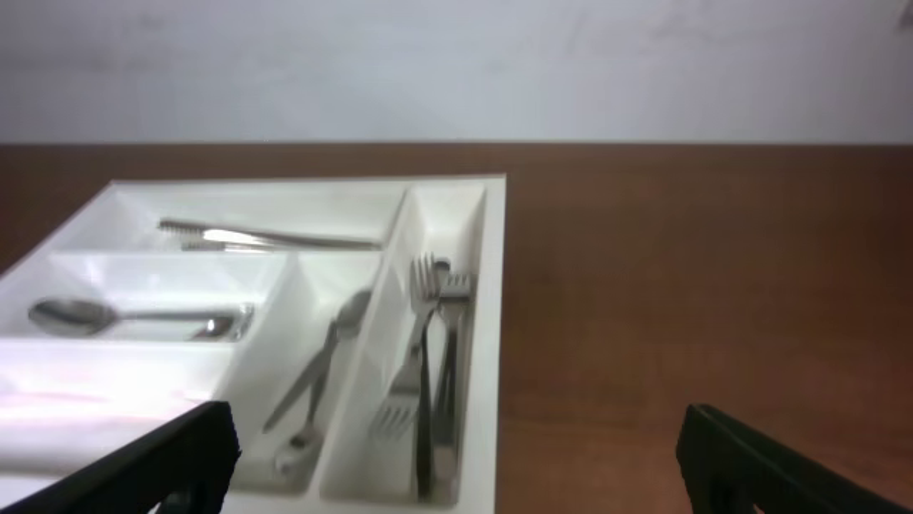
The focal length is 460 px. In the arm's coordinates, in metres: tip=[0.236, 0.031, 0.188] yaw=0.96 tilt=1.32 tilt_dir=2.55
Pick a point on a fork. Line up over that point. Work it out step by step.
Fork: at (394, 416)
Where the gripper would land: below the picture
Error right in the picture ~ -0.056 m
Error up in the picture ~ 0.120 m
Picture right, in the arm's axes = (cos(yaw), sin(yaw)) = (cos(0.96), sin(0.96)) = (0.574, 0.819)
Picture up, in the arm's axes = (-sin(yaw), cos(yaw)) = (-0.819, 0.574)
Move = error right * picture right + error up * picture up = -0.056 * (0.574, 0.819) + 0.120 * (-0.819, 0.574) = (-0.130, 0.023) m
New position = tip + move = (0.236, 0.031) + (-0.130, 0.023) = (0.106, 0.054) m
Distance to move = sqrt((-0.130)**2 + 0.023**2) = 0.132 m
Lined up to begin with (within 0.02 m)? 0.132 >= 0.02, so no
